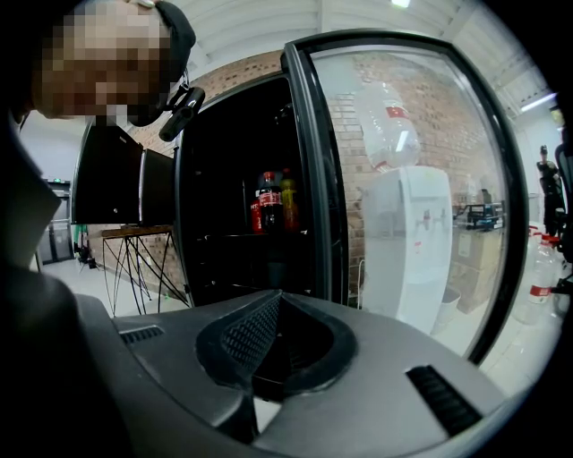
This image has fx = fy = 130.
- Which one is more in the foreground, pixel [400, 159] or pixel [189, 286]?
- Pixel [189, 286] is nearer.
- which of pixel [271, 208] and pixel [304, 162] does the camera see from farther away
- Pixel [271, 208] is deeper.
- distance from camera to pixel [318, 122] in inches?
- Approximately 7.5 inches.
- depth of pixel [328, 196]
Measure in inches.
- That's 7.8 inches.
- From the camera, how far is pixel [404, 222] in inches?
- Roughly 14.8 inches.
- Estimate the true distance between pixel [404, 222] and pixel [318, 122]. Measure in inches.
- My estimate is 16.7 inches.
